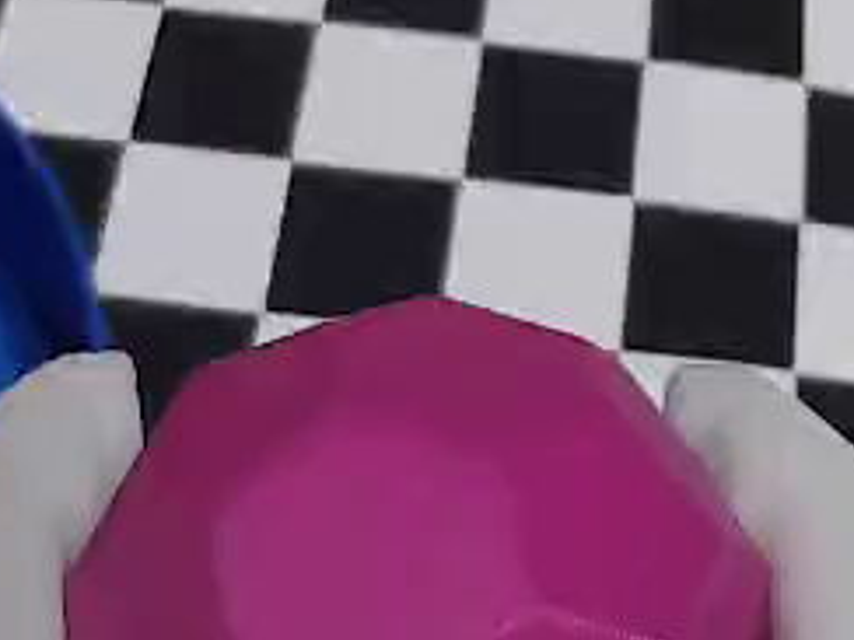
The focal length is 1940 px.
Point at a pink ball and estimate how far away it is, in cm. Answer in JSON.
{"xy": [414, 599], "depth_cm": 8.4}
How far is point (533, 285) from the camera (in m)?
0.219
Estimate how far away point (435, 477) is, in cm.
8.8
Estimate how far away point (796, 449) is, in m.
0.102
